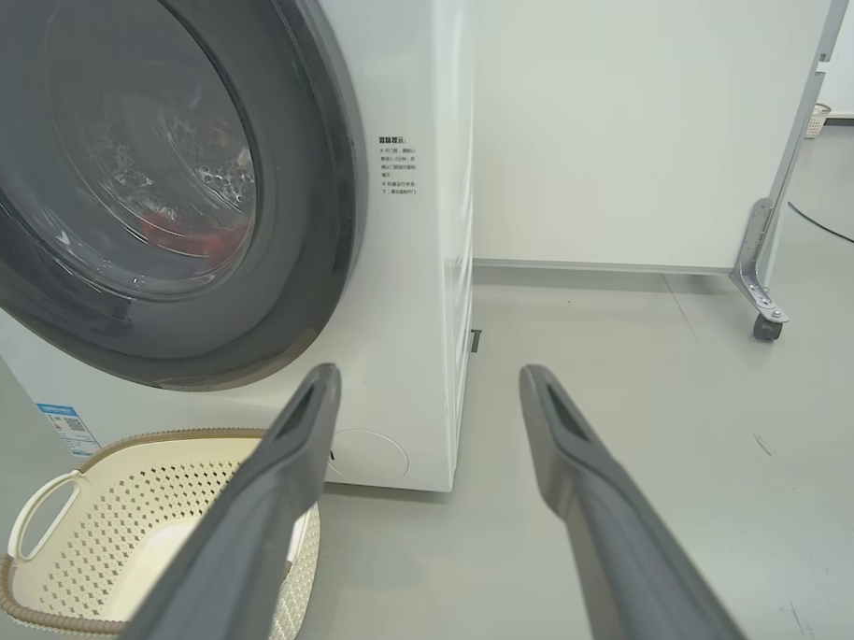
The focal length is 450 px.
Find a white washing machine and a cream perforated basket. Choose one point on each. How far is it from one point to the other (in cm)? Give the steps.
White washing machine: pixel (180, 162), depth ≈ 44.5 cm
Cream perforated basket: pixel (72, 587), depth ≈ 47.4 cm
Difference in the image plane ≈ 46.0 cm
Depth difference = 47.4 - 44.5 = 2.9 cm
Straight-line distance = √(difference in the image plane² + depth difference²) = √(46.0² + 2.9²) = 46.1 cm
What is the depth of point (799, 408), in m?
0.706
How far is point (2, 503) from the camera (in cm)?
66.4
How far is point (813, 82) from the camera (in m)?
0.735
